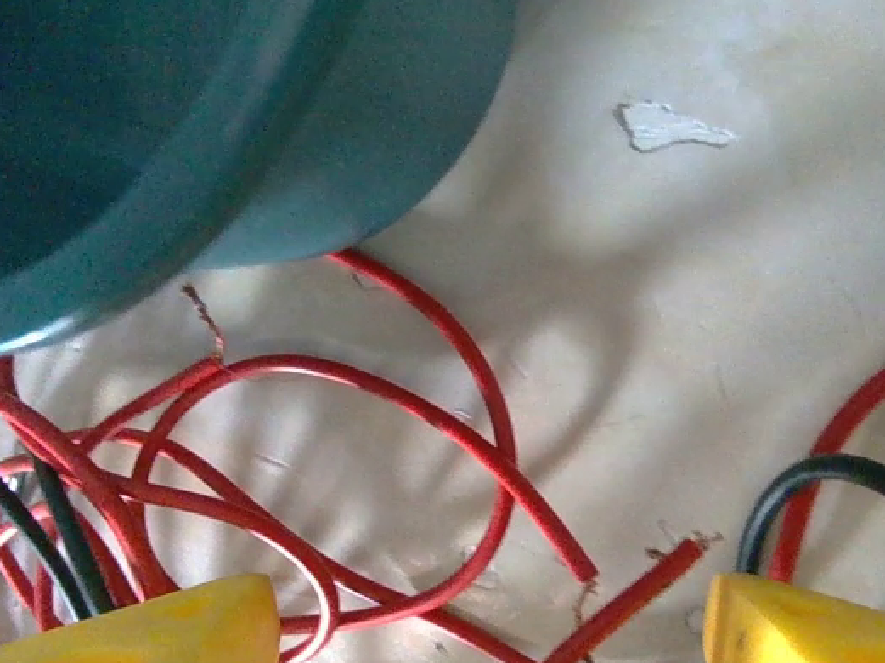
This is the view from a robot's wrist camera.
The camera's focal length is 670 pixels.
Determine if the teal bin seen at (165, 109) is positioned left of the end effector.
Yes
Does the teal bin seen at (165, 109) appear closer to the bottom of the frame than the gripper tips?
No.
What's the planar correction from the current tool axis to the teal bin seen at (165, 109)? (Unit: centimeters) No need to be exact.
Shift 6 centimeters left and 6 centimeters up.
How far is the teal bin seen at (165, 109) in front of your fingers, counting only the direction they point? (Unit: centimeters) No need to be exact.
6 centimeters in the pointing direction.
